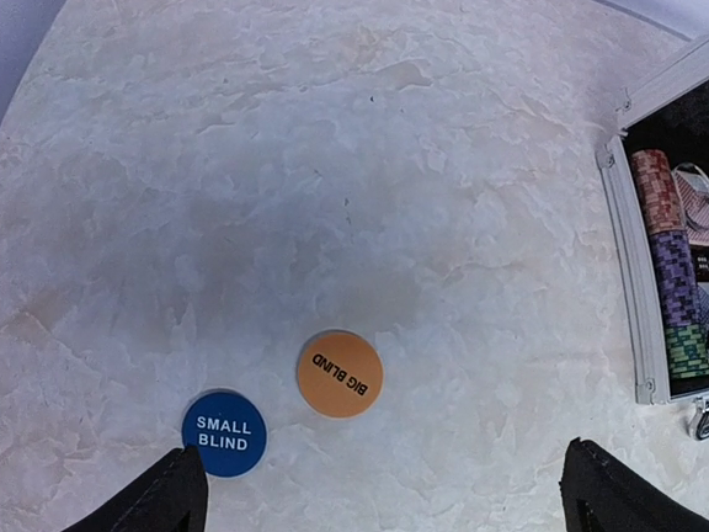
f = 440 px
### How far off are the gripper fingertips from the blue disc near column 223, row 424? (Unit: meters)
0.159 meters.

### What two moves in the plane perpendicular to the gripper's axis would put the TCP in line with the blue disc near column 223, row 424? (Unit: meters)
The in-plane displacement from the gripper axis to the blue disc near column 223, row 424 amounts to 0.086 meters to the left and 0.092 meters down.

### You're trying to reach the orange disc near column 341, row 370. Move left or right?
Going by the photo, left.

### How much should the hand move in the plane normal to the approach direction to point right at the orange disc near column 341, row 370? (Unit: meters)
Move the gripper 0.021 meters to the left and 0.076 meters down.

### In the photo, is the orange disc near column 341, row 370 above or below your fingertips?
The orange disc near column 341, row 370 appears above the fingertips in the photo.

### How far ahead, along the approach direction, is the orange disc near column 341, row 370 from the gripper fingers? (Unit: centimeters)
12.8 centimeters more.

